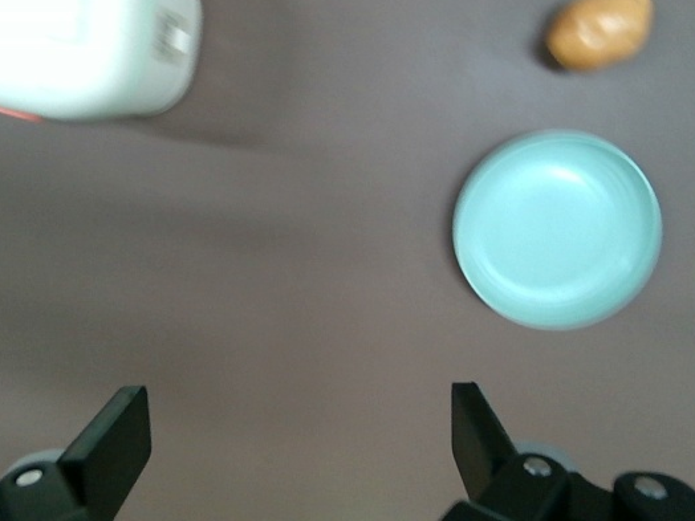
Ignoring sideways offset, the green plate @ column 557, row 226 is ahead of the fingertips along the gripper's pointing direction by 14 inches.
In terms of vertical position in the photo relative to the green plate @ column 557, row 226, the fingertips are further down.
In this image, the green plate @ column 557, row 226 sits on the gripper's right.
